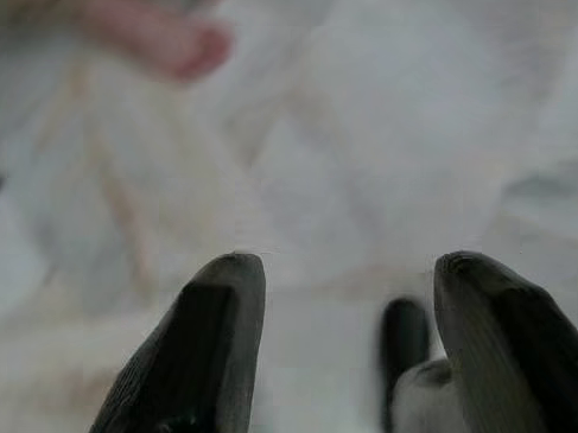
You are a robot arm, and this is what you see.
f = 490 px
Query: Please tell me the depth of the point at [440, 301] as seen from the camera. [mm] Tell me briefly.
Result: It's about 100 mm away.
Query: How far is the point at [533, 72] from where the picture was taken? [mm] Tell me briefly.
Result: Somewhere near 743 mm.
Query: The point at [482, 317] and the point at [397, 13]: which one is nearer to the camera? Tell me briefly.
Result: That would be the point at [482, 317].
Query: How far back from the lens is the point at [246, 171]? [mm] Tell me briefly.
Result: 722 mm.
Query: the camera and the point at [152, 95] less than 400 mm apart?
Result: no
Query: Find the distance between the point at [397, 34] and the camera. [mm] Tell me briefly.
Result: About 767 mm from the camera.
